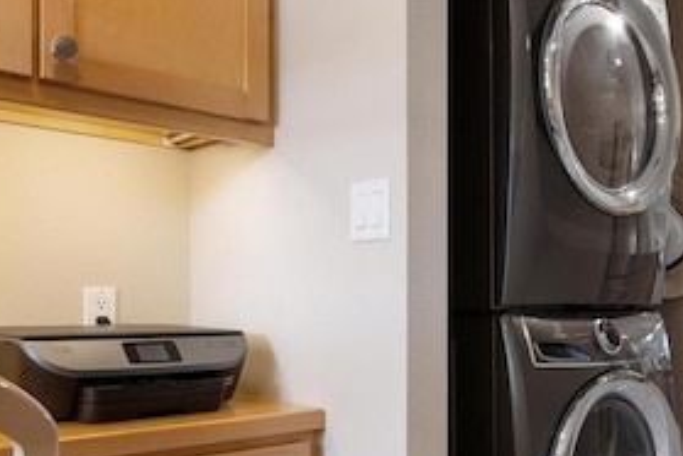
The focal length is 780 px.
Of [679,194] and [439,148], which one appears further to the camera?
[679,194]

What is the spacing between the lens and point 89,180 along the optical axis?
195 cm

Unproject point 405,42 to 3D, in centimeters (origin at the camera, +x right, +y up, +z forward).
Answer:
(12, 33, 145)

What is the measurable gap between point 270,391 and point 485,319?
501 mm

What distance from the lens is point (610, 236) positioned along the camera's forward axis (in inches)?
71.8

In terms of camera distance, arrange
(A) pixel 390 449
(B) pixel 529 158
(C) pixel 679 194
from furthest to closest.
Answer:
(C) pixel 679 194, (B) pixel 529 158, (A) pixel 390 449

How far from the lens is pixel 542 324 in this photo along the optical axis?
1689 millimetres

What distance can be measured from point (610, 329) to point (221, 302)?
95 cm

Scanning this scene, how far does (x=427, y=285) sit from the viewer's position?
144 cm

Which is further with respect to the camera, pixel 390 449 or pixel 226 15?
pixel 226 15

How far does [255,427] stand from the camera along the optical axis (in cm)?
147

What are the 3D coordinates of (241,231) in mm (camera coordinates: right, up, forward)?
(-223, -14, 1886)

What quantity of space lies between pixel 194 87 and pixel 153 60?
90 mm

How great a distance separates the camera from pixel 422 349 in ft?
4.66

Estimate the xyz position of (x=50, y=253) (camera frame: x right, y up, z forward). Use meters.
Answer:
(-0.64, -0.07, 1.88)

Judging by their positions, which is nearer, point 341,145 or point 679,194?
point 341,145

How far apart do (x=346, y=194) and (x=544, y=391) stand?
605 millimetres

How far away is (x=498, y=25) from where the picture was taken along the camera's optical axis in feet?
5.59

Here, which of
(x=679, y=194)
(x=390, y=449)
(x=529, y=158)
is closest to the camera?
(x=390, y=449)

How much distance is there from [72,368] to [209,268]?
0.63m

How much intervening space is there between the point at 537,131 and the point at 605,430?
2.55ft

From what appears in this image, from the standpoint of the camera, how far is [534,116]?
1.70 metres

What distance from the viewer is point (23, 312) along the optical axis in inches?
72.0
